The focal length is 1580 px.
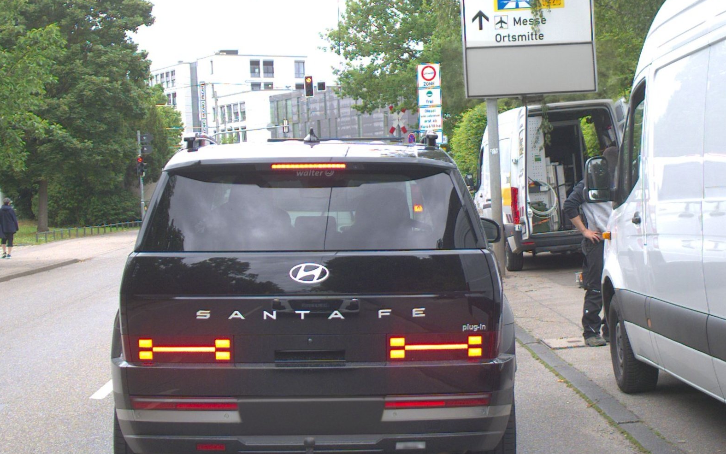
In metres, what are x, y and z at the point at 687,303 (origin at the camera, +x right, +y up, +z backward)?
(1.79, -0.42, -8.72)

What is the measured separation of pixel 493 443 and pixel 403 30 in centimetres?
5871

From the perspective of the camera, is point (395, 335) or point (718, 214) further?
point (718, 214)

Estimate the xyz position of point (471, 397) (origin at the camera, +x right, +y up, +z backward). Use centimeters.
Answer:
(46, -72, -671)

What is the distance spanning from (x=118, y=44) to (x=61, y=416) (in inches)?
2025

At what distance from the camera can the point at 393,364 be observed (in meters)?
6.66

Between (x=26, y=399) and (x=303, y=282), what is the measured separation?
18.4 ft

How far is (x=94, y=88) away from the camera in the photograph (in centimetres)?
5924

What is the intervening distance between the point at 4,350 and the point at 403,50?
49088 millimetres

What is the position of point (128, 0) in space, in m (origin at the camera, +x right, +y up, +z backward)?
(-9.35, 8.97, -62.77)

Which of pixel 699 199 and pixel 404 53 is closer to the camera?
pixel 699 199

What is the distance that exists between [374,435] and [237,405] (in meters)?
0.61

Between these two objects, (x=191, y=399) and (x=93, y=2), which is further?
(x=93, y=2)

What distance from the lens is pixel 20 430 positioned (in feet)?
32.6

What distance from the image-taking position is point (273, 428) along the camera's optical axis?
679 cm

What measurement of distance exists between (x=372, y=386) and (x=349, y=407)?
151 millimetres

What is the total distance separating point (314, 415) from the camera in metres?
6.70

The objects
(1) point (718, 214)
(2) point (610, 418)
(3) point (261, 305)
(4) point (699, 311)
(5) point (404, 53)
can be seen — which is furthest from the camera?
(5) point (404, 53)

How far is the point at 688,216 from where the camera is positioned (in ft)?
27.7

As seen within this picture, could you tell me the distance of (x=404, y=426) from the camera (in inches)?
263

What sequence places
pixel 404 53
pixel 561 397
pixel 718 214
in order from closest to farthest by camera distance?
pixel 718 214 → pixel 561 397 → pixel 404 53

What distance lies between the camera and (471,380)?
264 inches

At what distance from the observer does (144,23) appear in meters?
59.9
